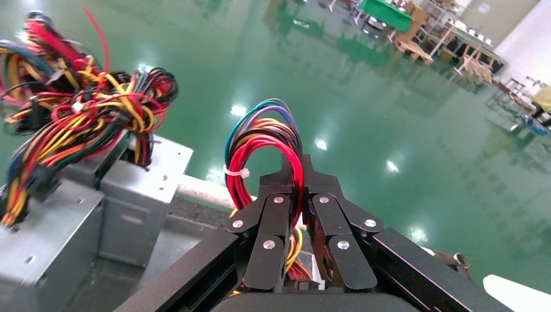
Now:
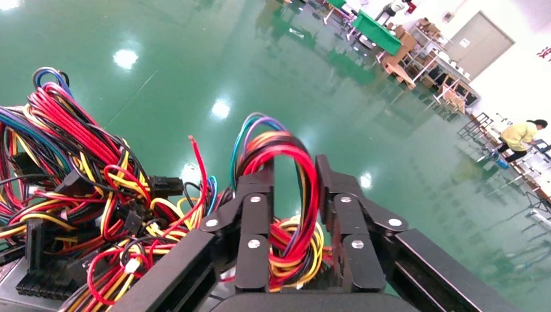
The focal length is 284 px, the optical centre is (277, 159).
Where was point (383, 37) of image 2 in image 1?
[392, 15]
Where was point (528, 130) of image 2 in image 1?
out of view
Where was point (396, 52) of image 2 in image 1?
[407, 29]
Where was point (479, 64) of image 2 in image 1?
[503, 28]
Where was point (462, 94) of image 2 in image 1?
[487, 62]
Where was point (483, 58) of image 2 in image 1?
[505, 20]
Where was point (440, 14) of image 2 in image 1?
out of view
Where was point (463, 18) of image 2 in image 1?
out of view
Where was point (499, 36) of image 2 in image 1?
out of view
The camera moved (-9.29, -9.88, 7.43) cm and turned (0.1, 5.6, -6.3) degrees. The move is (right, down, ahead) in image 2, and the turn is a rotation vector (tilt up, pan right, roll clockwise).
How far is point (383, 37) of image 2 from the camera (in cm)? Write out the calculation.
Match in image 1: (392, 15)
Lens distortion: small
With the camera's turn undone = (392, 15) rotated by (-0.1, -5.6, 6.3) degrees = (375, 32)
Disparity in x = 375 - 383 = -8 px, too small to triangulate
Depth ≈ 424.9 cm
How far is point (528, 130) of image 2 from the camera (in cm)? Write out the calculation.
Match in image 1: out of view, so can't triangulate
Depth ≈ 409.4 cm
